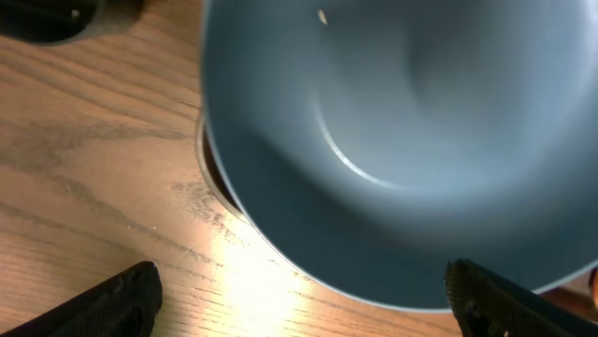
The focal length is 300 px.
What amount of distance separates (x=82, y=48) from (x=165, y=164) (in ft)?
0.22

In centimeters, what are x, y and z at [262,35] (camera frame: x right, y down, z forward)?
(-1.6, -5.5, 12.5)

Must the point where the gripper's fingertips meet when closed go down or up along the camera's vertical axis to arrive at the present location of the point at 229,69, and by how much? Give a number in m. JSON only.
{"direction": "up", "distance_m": 0.072}

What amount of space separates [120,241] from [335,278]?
5.29 inches

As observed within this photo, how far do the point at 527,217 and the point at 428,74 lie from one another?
91 millimetres

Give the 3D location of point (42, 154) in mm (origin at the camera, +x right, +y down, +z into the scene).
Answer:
(-142, -8, 164)

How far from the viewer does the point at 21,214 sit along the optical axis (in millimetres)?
176

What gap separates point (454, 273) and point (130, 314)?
0.09 meters

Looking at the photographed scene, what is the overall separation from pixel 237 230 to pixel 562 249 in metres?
0.17

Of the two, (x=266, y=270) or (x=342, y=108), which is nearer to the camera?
(x=342, y=108)

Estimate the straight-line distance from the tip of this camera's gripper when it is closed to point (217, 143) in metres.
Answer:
0.06

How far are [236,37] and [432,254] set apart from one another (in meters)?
0.14

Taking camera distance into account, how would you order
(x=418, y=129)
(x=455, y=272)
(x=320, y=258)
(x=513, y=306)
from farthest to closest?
(x=418, y=129) > (x=320, y=258) > (x=455, y=272) > (x=513, y=306)

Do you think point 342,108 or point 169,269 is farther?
point 169,269

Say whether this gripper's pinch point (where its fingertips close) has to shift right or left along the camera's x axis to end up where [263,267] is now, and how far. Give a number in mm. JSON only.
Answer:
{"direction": "left", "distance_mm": 23}

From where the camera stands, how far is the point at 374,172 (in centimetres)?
17.0

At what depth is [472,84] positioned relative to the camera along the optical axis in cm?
15.5

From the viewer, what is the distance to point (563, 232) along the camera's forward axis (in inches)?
5.70

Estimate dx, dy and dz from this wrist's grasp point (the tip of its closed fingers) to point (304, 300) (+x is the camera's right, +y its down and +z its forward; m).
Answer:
(0.003, 0.054, 0.107)

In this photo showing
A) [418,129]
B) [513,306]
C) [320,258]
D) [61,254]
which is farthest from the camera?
[61,254]

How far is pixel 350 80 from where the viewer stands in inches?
6.00

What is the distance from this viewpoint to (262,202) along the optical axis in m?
0.13

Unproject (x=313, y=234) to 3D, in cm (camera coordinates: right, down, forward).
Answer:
(0.6, 3.1, 14.5)

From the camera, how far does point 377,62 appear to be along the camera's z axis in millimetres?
150

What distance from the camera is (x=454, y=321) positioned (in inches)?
8.40

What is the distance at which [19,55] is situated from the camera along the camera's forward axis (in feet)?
0.48

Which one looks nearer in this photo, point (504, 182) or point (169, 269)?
point (504, 182)
